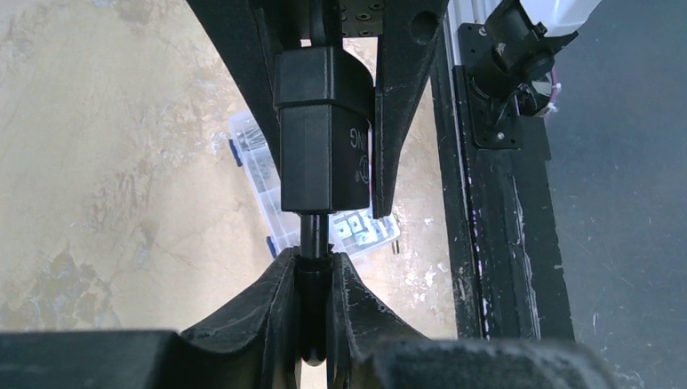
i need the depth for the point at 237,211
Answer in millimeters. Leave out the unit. 445
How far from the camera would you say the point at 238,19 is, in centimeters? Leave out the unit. 11.0
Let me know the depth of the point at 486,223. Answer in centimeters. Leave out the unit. 49.2
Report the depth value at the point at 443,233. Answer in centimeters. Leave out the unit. 48.3
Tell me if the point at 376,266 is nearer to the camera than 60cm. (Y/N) Y
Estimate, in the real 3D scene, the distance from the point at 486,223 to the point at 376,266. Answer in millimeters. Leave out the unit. 156
